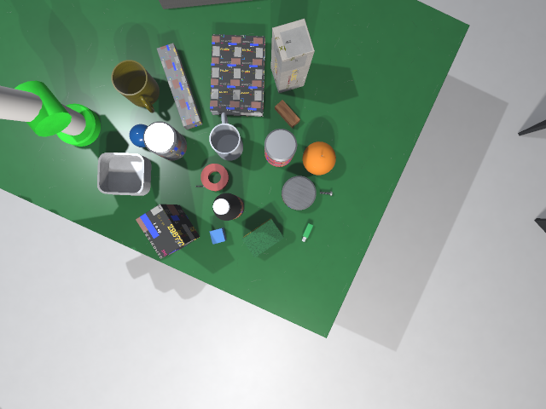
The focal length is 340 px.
how far is it the spot at (8, 321) to the ball at (137, 135)
Reply in plain English.
Answer:
Estimated: 122.4 cm.
i need the depth for the spot at (242, 103)
Reply in plain English.
Answer:
Close to 84.3 cm.
I want the one farther from the camera, the spot at (8, 321) or the can at (165, 141). Reply in plain English.
Answer:
The farther one is the spot at (8, 321).
camera-to-spot at (2, 359) minus camera-to-spot at (314, 30)? Reply in plain English.
Answer:
The spot at (2, 359) is 57.2 cm farther back.
Distance, the sponge at (263, 238) to the can at (165, 141)? Reply in plain English.
Answer:
About 31.9 cm, straight-line.
Judge whether the ball at (137, 135) lies more than 33 cm away from the camera. Reply YES or NO.
Answer:
YES
